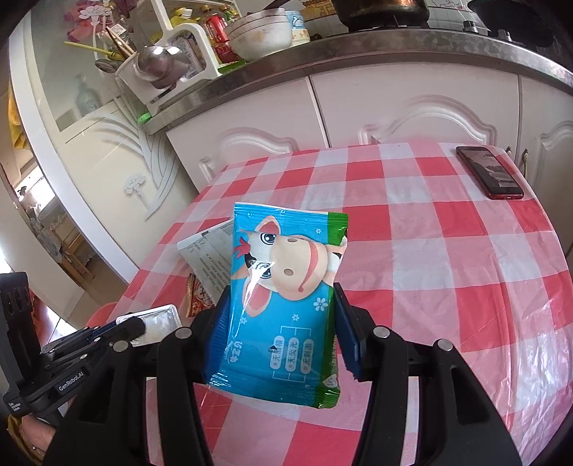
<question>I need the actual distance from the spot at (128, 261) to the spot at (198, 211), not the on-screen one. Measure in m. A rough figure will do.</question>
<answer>0.28 m</answer>
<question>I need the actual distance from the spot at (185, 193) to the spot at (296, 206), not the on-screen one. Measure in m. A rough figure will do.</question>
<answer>0.52 m</answer>
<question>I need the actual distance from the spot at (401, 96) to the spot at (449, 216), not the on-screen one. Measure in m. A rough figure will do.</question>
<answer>0.23 m</answer>
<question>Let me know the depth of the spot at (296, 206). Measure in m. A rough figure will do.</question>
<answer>0.30 m</answer>
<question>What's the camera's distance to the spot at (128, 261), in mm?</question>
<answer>468 mm</answer>
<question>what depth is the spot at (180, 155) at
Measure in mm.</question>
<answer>536 mm</answer>
